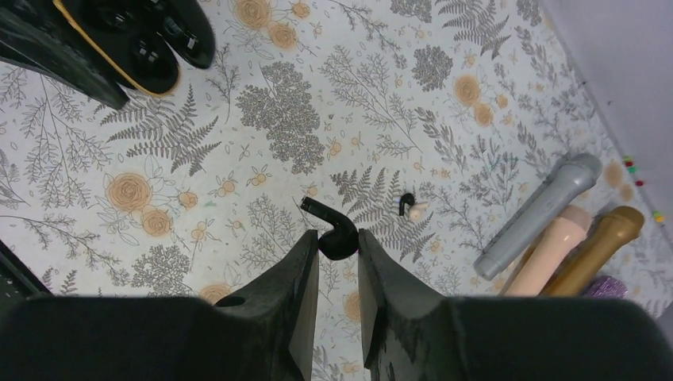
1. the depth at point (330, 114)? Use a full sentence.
Point (330, 114) sits 41.0 centimeters from the camera.
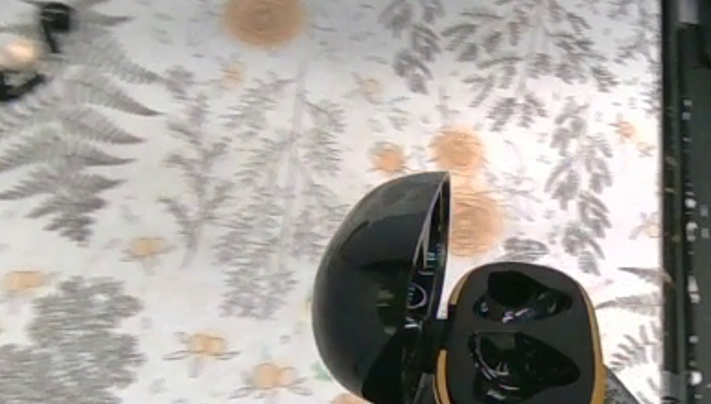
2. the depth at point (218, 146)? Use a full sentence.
Point (218, 146) sits 45.4 centimeters from the camera.
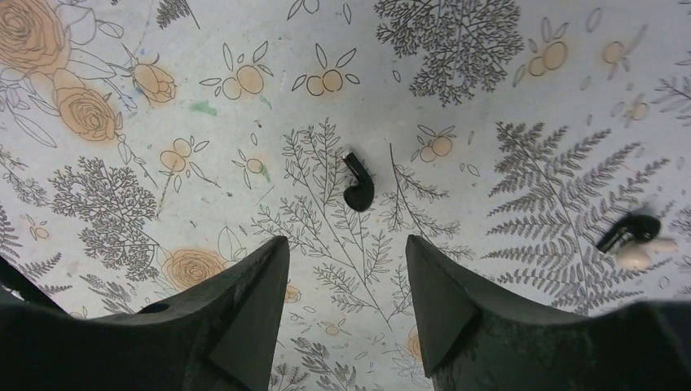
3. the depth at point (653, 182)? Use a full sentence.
Point (653, 182) sits 18.0 centimeters from the camera.
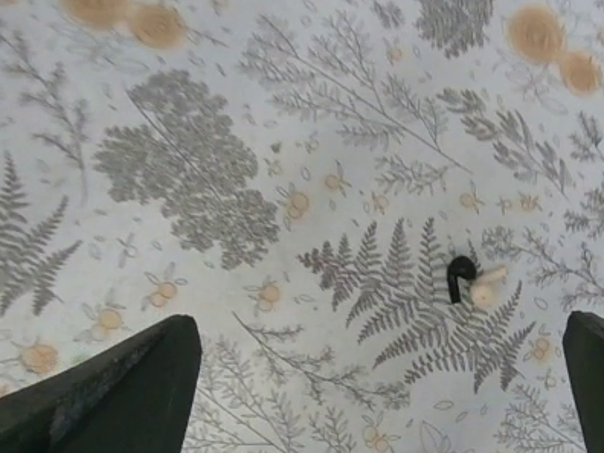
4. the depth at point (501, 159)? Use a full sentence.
Point (501, 159) sits 42.8 centimeters from the camera.
